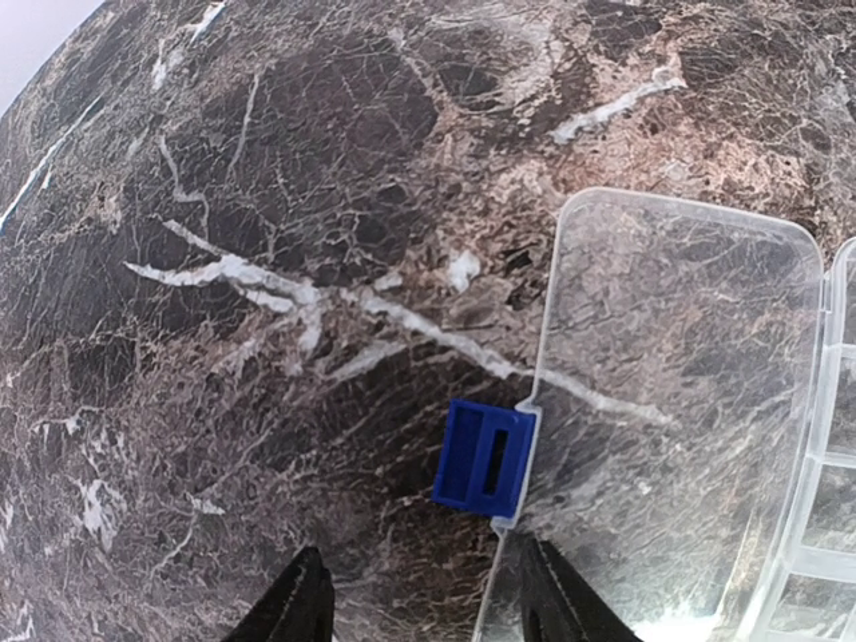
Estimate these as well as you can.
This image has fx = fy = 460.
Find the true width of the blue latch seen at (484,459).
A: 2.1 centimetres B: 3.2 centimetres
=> A
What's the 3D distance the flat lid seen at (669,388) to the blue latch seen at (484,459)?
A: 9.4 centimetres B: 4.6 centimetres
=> B
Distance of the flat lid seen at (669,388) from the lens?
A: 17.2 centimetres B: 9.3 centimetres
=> B
